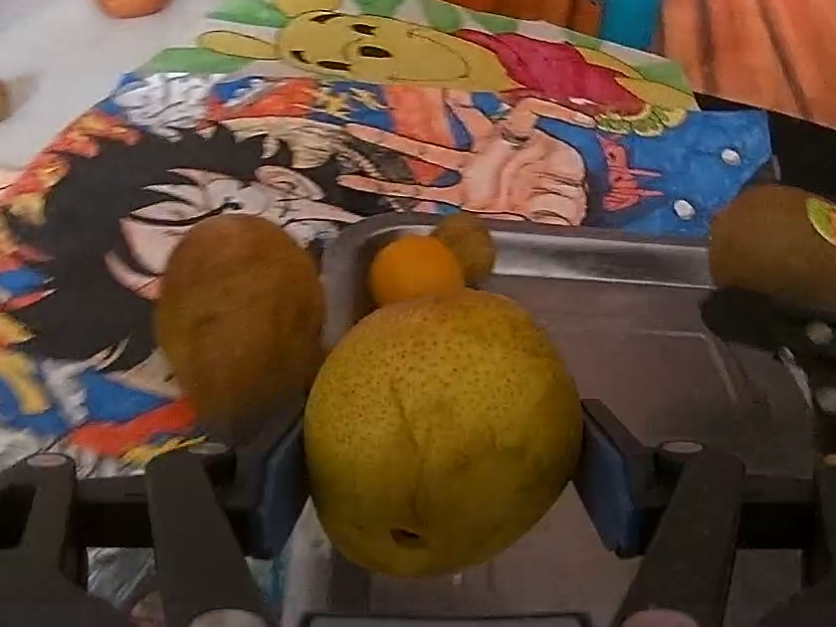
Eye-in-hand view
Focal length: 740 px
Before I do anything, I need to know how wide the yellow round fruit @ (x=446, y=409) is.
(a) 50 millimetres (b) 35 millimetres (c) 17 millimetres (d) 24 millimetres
a
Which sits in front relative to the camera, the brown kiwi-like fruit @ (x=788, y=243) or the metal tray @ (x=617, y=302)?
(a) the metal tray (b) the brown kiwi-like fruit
b
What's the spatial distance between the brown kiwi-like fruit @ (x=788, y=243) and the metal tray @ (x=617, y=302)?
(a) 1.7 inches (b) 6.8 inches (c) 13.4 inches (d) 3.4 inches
d
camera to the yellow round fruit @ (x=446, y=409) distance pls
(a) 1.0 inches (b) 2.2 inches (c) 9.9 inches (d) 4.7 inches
d
